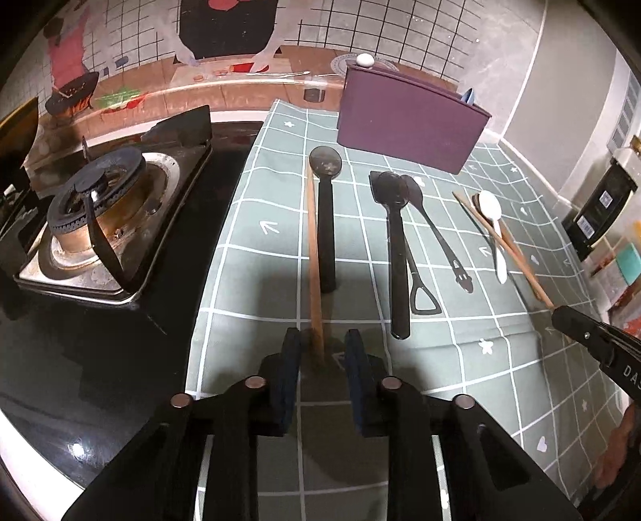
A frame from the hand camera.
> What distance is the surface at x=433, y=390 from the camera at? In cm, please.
Maybe 12.0 cm.
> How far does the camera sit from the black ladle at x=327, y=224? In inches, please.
Roughly 7.4 in from the viewpoint.
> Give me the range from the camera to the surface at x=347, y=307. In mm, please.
Somewhere near 147 mm.
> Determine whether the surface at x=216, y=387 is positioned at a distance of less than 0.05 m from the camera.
No
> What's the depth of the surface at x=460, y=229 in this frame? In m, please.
I'd estimate 0.214 m.
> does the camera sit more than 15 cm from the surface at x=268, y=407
No
